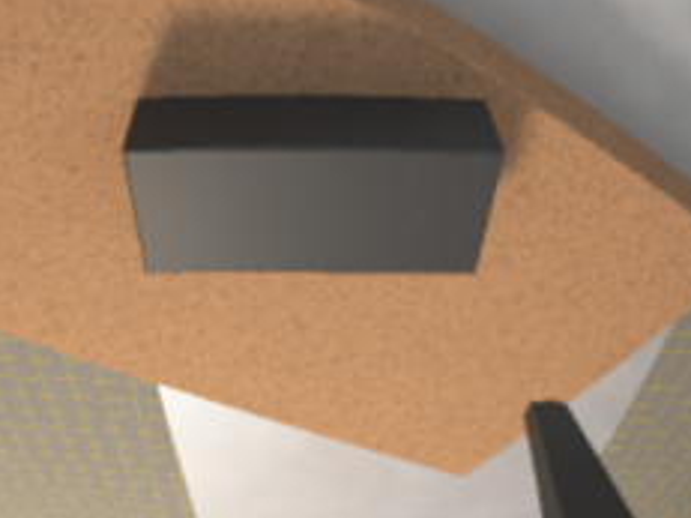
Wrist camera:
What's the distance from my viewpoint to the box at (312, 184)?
Somewhere near 15.9 cm.

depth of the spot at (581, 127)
Around 18.2 cm.

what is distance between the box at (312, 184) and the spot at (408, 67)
Around 3.6 cm.

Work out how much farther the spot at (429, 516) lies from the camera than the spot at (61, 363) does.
10.4 cm.

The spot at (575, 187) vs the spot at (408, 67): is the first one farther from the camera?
yes

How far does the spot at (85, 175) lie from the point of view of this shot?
Roughly 18.0 cm from the viewpoint.

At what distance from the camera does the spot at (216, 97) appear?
It's roughly 16.5 cm from the lens.

